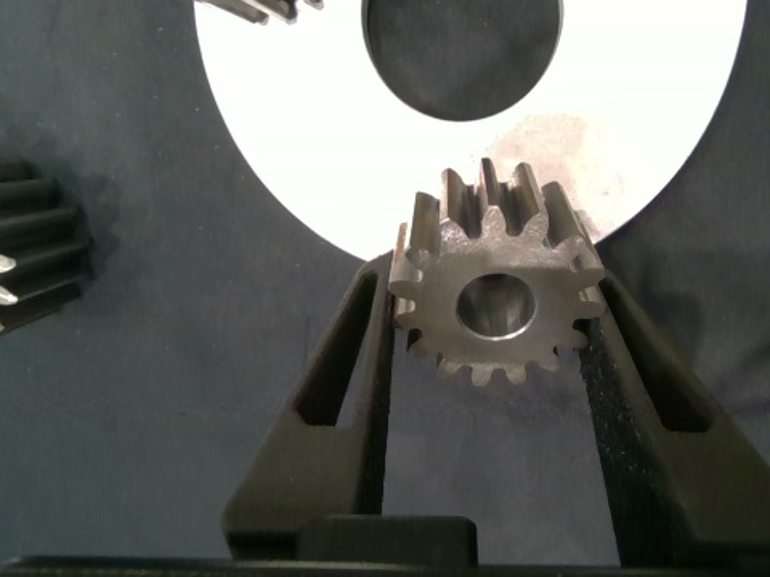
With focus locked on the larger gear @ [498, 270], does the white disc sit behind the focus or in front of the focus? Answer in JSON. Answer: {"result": "behind the focus"}
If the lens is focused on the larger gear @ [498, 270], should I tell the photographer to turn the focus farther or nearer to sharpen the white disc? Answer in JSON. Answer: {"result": "farther"}
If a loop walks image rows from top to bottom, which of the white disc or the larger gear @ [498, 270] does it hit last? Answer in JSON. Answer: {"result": "the larger gear"}
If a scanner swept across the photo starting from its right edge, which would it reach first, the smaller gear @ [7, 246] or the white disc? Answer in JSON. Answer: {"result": "the white disc"}
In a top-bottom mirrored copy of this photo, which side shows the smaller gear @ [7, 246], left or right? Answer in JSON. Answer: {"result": "left"}
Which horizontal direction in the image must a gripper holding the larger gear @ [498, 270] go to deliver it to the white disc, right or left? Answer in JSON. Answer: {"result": "left"}
